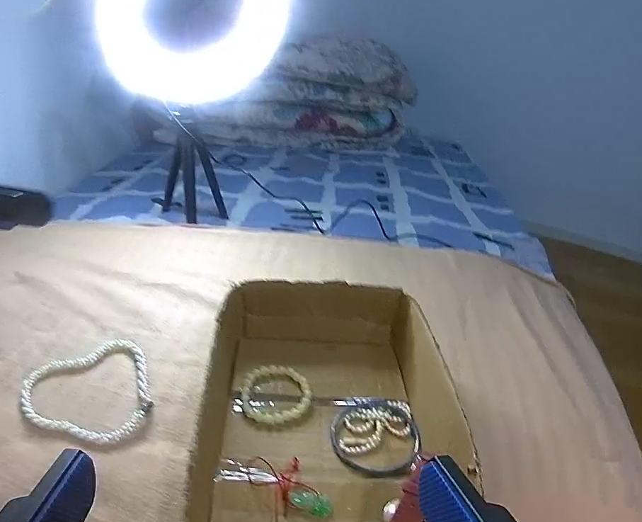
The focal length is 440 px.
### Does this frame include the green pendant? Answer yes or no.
yes

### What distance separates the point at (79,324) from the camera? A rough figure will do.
421 mm

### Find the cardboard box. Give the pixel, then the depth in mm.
(221,328), 344 mm

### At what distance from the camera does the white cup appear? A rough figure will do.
not visible

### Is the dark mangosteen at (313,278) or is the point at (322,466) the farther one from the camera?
not visible

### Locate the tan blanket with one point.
(78,293)

